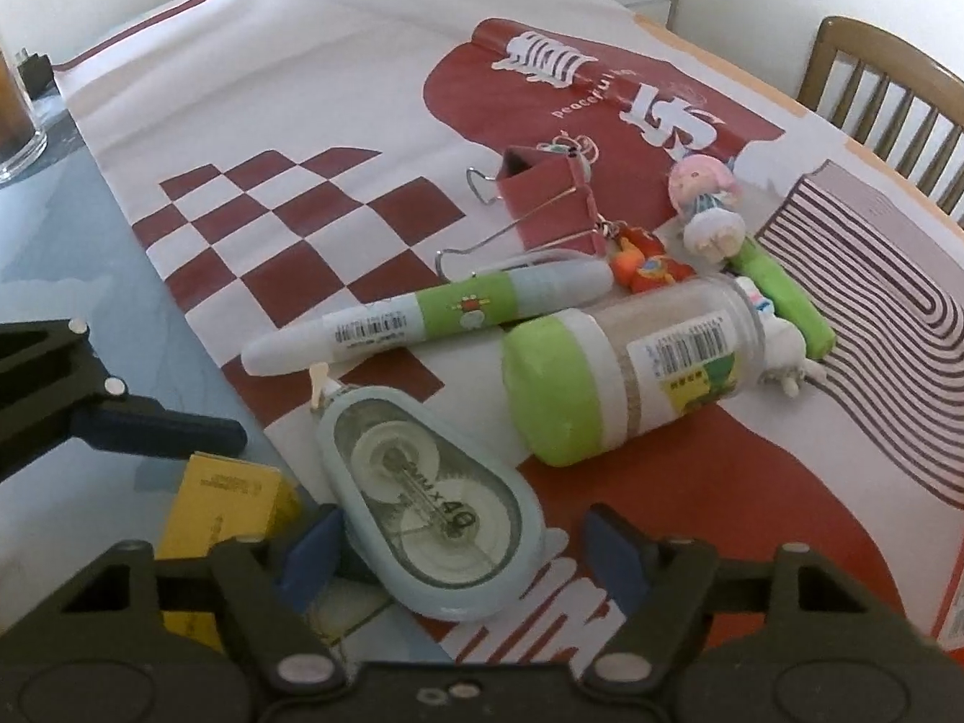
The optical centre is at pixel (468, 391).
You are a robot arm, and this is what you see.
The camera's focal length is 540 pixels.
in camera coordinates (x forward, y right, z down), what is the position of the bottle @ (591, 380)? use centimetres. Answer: (14.7, 3.5, -0.3)
